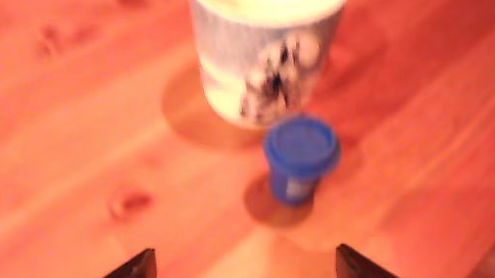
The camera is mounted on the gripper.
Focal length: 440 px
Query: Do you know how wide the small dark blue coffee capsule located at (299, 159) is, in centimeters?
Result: roughly 3.4 cm
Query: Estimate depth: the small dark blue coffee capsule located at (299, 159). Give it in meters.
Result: roughly 0.204 m
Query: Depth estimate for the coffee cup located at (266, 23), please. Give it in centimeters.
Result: roughly 20.1 cm
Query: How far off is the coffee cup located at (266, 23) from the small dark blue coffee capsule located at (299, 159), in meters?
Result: roughly 0.063 m
